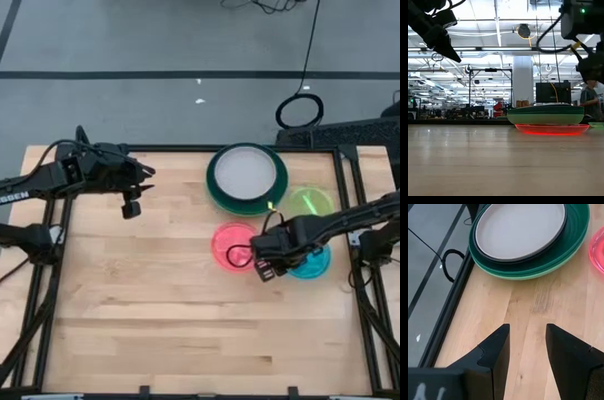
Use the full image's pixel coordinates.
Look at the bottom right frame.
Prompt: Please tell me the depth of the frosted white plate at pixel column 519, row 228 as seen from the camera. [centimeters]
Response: 37.2 cm

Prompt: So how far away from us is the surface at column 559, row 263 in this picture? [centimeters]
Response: 31.2 cm

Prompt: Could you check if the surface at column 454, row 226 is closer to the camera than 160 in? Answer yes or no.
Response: Yes

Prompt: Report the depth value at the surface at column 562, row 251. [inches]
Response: 12.4 in

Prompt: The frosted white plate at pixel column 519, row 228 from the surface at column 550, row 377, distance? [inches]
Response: 11.6 in

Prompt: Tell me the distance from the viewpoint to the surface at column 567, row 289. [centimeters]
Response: 33.2 cm

